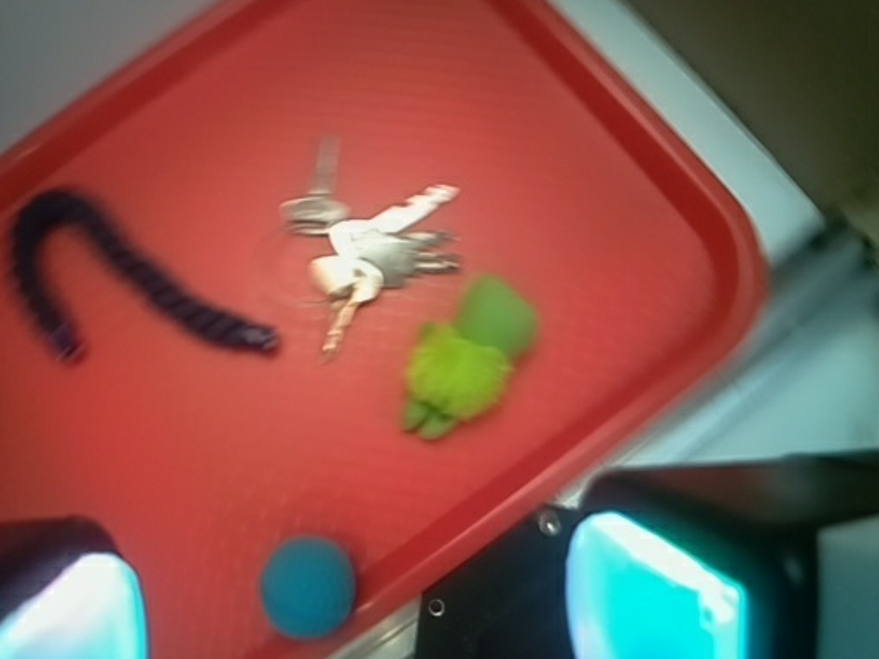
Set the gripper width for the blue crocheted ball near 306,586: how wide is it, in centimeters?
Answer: about 4.0 cm
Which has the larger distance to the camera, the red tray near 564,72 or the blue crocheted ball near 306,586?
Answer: the red tray
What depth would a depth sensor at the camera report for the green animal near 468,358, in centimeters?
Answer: about 25.3 cm
